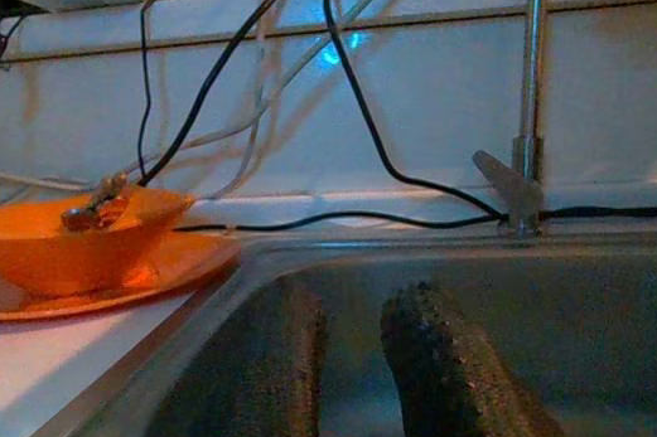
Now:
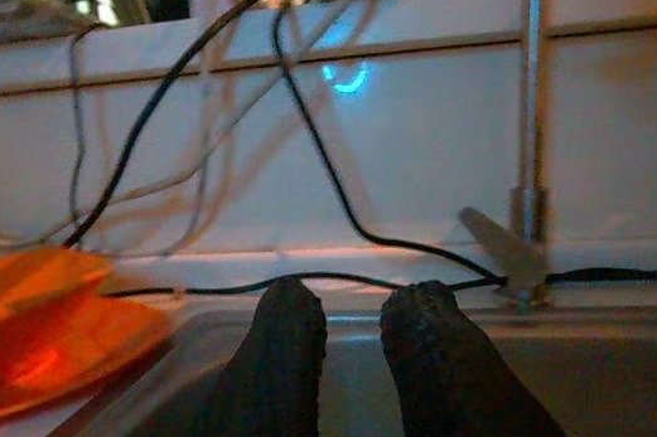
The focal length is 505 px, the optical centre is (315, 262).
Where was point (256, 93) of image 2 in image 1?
[307, 57]
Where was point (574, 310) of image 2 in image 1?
[563, 236]
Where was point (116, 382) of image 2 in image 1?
[204, 285]
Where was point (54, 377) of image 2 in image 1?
[152, 282]
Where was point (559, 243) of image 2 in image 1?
[551, 185]
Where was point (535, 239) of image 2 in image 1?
[532, 179]
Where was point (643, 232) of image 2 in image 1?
[621, 176]
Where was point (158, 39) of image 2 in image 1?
[217, 8]
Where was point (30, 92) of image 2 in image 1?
[102, 53]
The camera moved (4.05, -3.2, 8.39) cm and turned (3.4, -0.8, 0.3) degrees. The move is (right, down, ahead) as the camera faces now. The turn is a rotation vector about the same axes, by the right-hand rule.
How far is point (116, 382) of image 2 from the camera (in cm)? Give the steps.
In image 1: (204, 285)
Lens distortion: small
Without the rotation = (204, 285) rotated by (-3.4, 0.8, -0.3) degrees = (211, 316)
Disparity in x = 211 − 116 = 95 px
Pixels from centre = 211 − 315 = -104 px
Depth = (focal length × move right − pixels from centre × move ahead) ÷ disparity = (505 × 4.05 − (-104) × 8.39) ÷ 95 = (2045.25 − (-872.56)) ÷ 95 = 2917.81 ÷ 95 = 30.7 cm
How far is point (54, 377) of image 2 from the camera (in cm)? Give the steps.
In image 1: (152, 282)
Lens distortion: small
Without the rotation = (152, 282) rotated by (-3.4, 0.8, -0.3) degrees = (159, 313)
Disparity in x = 159 − 54 = 105 px
Pixels from centre = 159 − 315 = -156 px
Depth = (focal length × move right − pixels from centre × move ahead) ÷ disparity = (505 × 4.05 − (-156) × 8.39) ÷ 105 = (2045.25 − (-1308.84)) ÷ 105 = 3354.09 ÷ 105 = 31.9 cm
